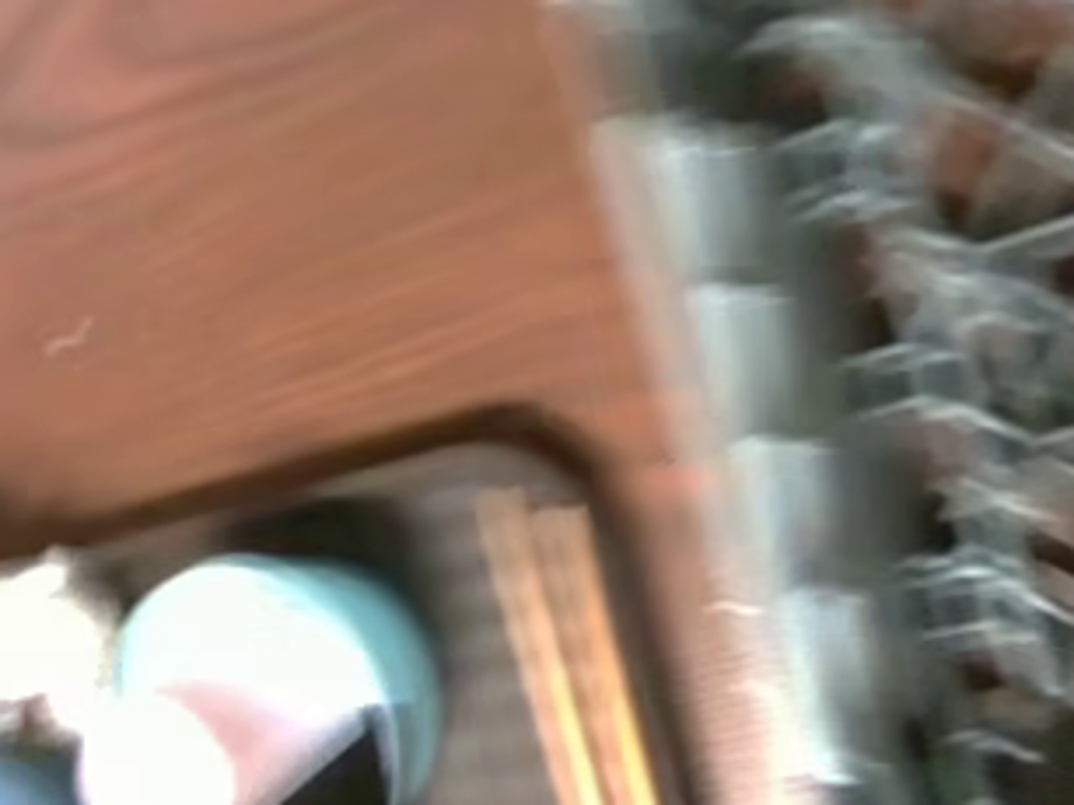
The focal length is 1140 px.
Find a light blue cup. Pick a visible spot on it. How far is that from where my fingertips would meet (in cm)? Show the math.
Where the fingertips would meet: at (686, 797), depth ≈ 9.5 cm
Light blue cup: at (292, 631), depth ≈ 39.1 cm
Forward = object depth - fingertip depth = 39.1 - 9.5 = 29.6 cm
Right of the fingertips ≈ -13.7 cm
Down from the fingertips ≈ 5.2 cm
Distance = √(forward² + right² + down²) = √(29.6² + (-13.7)² + 5.2²) = 33.0 cm
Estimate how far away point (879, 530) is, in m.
0.326
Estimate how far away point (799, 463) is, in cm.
29.2
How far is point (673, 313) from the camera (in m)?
0.262
